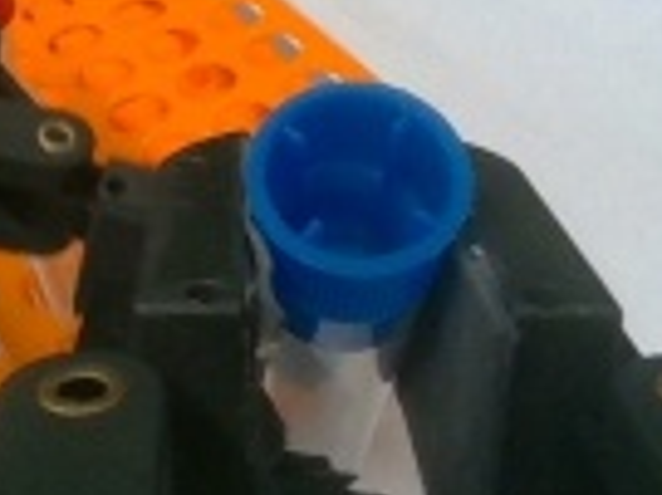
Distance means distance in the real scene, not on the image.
Calculate the distance from pixel (x=193, y=22) to pixel (x=473, y=12). About 4.7 in, straight-line.
Calculate the distance from pixel (x=448, y=428) to pixel (x=512, y=56). About 12.0 in, straight-line.
Calculate the distance from pixel (x=129, y=56) to pixel (x=453, y=41). About 5.0 in, straight-line.
Taking 7.4 in as the threshold, is pixel (x=448, y=428) beyond it from the camera? nope
If you measured from the camera, would pixel (x=193, y=22) or pixel (x=512, y=56) be closer? It's pixel (x=193, y=22).
Give the depth of pixel (x=129, y=56) relative to the camera. It's roughly 12.4 in from the lens.
